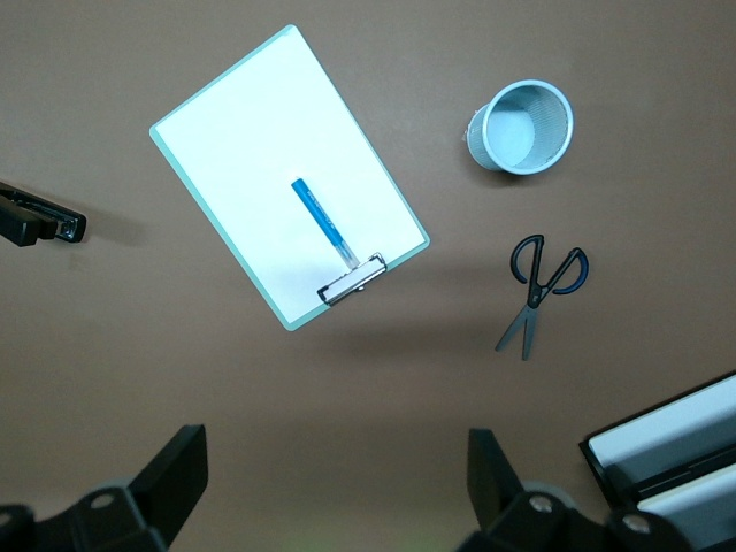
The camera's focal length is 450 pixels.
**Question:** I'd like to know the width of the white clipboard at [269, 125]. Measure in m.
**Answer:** 0.22 metres.

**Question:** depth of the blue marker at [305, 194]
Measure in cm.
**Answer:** 54 centimetres.

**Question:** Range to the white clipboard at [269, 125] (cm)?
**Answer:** 54 centimetres.

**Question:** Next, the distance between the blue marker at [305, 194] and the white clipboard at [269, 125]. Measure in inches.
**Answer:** 4 inches.

